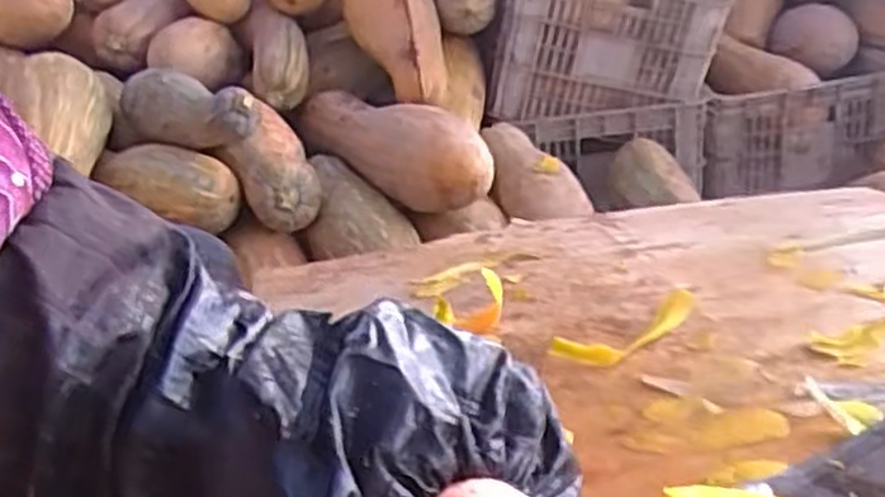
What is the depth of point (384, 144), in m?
1.249
